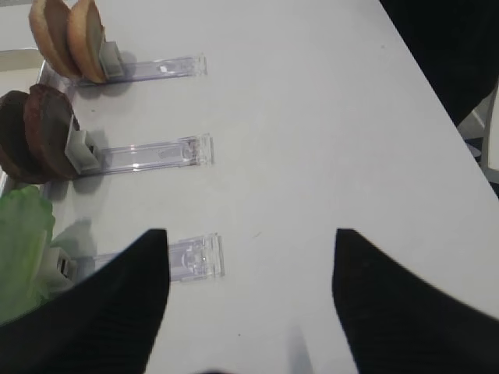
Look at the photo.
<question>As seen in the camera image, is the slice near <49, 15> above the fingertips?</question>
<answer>yes</answer>
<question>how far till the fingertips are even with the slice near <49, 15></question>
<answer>28.7 cm</answer>
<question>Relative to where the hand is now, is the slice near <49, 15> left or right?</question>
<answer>left</answer>
